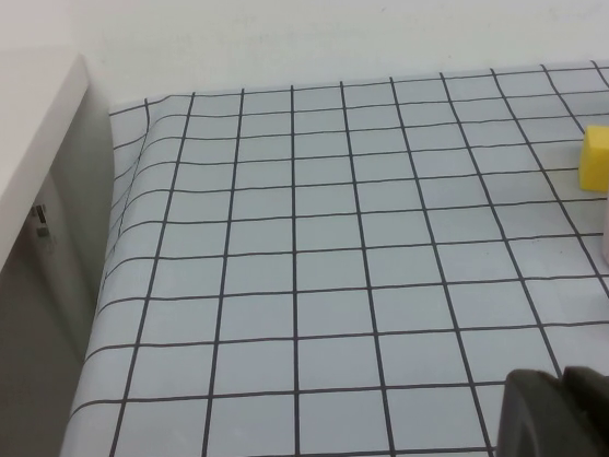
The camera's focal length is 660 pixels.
Looking at this photo, what's the depth of the spot at pixel x=55, y=410? Use a full sentence. -> The camera sees the spot at pixel x=55, y=410 at a depth of 106.3 cm.
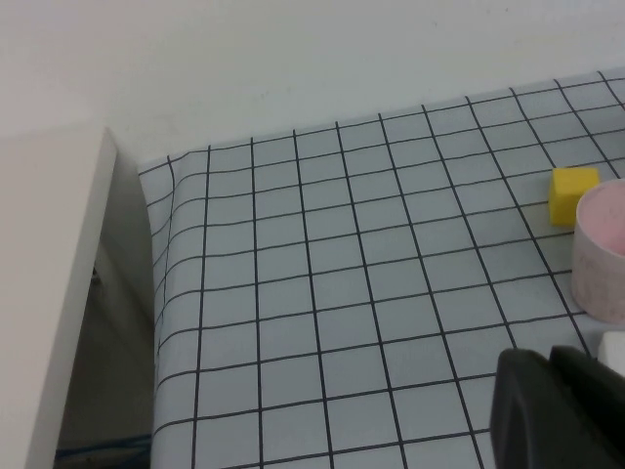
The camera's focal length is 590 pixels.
Looking at this photo, what's the depth of the spot at pixel x=95, y=399? Use a full sentence. -> The camera sees the spot at pixel x=95, y=399 at a depth of 112.7 cm.
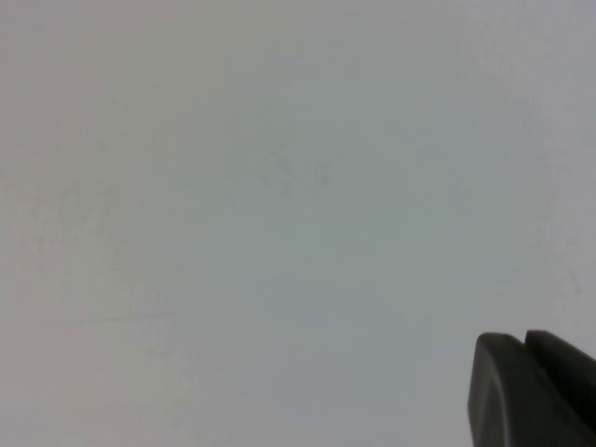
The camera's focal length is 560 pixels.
Looking at this photo, what's the depth of the spot at pixel x=513, y=72? Use a full sentence. -> The camera sees the spot at pixel x=513, y=72 at a depth of 56.3 cm.
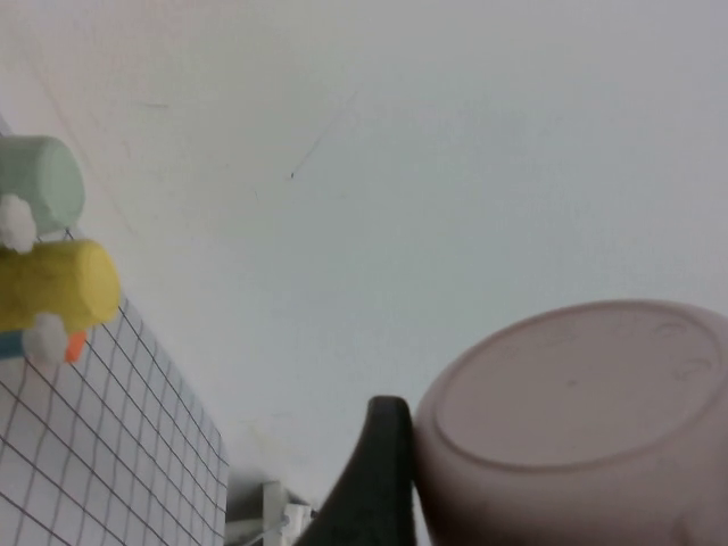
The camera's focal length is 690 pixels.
Looking at this photo, what's the depth of the spot at pixel x=69, y=216? Use a full sentence. -> The camera sees the spot at pixel x=69, y=216 at a depth of 33.4 cm.
